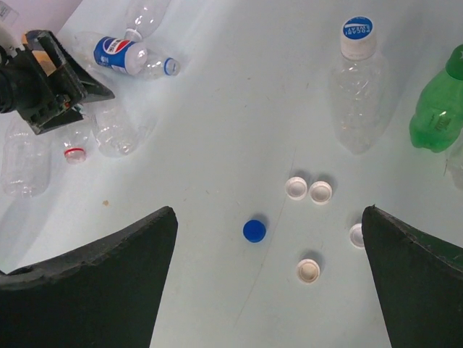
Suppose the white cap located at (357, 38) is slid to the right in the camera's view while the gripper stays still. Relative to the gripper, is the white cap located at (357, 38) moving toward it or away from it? away from it
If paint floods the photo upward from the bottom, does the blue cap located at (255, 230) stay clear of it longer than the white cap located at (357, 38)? no
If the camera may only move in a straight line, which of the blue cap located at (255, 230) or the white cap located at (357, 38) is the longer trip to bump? the blue cap
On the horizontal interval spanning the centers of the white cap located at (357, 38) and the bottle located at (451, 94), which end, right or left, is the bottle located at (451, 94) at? right
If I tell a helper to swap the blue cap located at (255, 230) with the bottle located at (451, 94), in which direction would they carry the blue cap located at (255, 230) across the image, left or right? right
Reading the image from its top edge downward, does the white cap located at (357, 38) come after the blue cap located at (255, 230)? no
